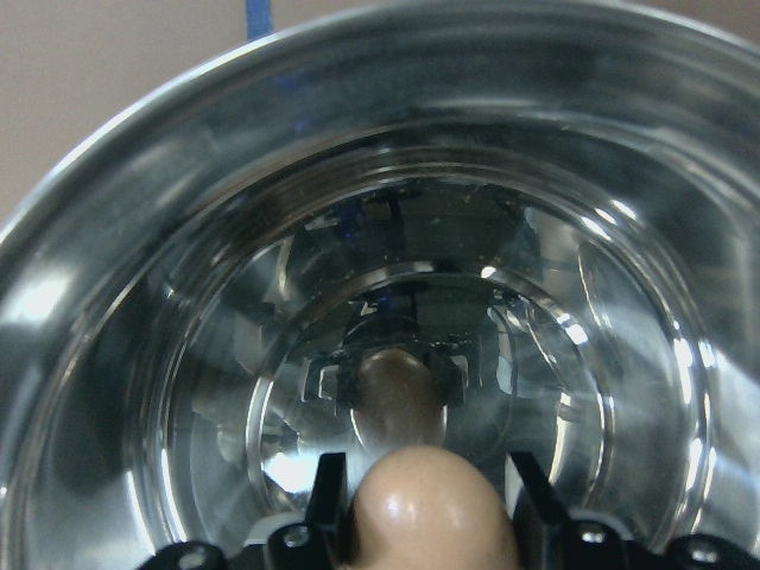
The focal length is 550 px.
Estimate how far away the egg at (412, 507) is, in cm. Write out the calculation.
Physical span ≈ 3.6 cm
Opposite edges: (352, 507), (502, 507)
Apparent span = 502 − 352 = 150 px
Depth = focal length × physical span / apparent span = 550 × 3.6 / 150 = 13.2 cm
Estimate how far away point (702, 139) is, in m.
0.117
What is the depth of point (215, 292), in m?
0.159
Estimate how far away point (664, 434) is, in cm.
16.9
